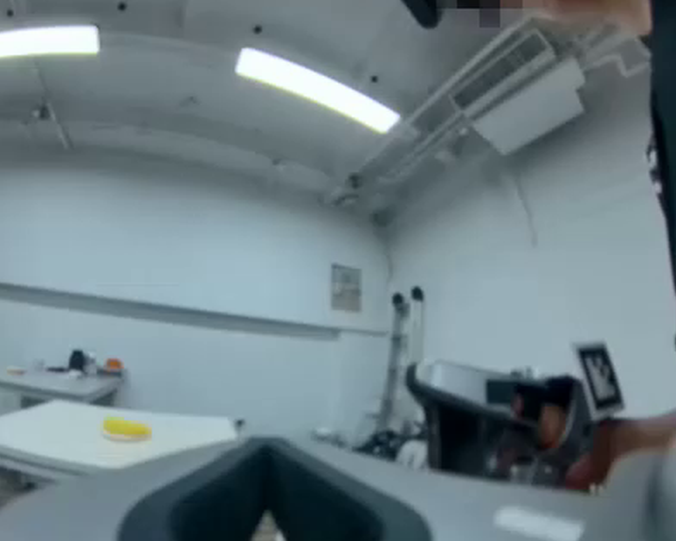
Less than 0.95 m between the lens and the surface at x=195, y=247? no
Less than 2 m between the lens and the surface at x=245, y=186? no
Less than 1 m between the lens and the surface at x=50, y=130? no
Less than 4 m between the lens and the surface at x=331, y=116? yes
Less than 4 m between the lens and the surface at x=337, y=385? yes
